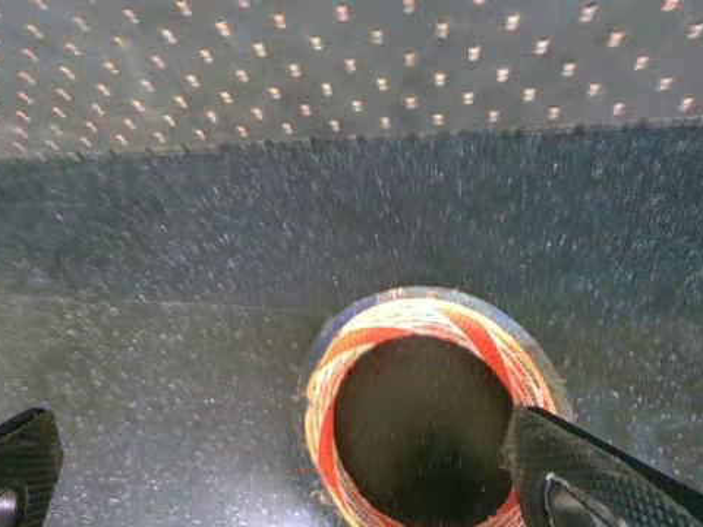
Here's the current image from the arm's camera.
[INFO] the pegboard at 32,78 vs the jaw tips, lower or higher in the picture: higher
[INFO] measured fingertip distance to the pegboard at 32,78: 243 mm
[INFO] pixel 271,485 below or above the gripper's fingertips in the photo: below
